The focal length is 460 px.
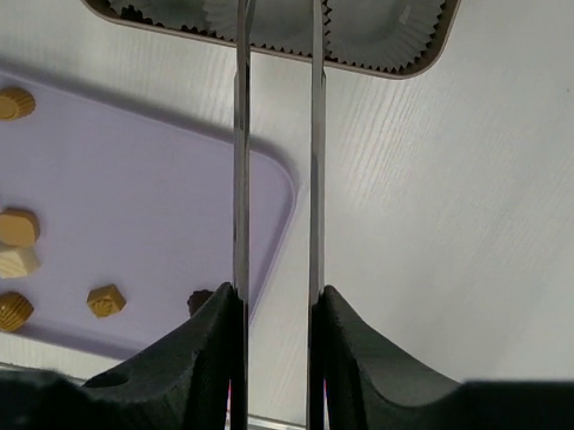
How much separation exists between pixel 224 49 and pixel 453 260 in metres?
0.23

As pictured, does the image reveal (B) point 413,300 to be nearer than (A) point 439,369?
Yes

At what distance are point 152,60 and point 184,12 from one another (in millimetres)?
41

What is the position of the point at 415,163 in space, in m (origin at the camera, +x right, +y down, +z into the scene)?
(0.088, -0.035, 0.318)

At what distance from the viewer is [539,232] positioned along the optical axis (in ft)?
1.13

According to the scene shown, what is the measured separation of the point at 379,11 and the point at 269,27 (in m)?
0.06

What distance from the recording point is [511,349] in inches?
15.85

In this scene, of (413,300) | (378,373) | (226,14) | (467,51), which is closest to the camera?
(378,373)

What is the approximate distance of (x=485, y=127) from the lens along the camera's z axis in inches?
12.06

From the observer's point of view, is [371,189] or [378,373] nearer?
[378,373]

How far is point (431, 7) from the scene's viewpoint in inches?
9.85

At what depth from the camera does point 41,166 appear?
0.32 meters

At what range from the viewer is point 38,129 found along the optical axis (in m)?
0.30

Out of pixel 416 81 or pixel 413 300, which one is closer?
pixel 416 81

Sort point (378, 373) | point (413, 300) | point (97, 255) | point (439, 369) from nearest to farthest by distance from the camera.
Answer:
point (378, 373)
point (97, 255)
point (413, 300)
point (439, 369)

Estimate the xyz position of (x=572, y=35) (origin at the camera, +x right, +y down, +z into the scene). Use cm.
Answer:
(17.1, -10.7, 27.9)

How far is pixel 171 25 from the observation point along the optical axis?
0.25 metres

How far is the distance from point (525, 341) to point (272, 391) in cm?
23.2

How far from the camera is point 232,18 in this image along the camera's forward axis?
253 millimetres

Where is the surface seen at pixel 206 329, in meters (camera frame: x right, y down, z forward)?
(-0.019, 0.026, 0.105)

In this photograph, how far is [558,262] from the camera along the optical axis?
0.36m

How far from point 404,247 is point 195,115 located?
0.589 ft

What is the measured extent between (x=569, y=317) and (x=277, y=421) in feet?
0.93
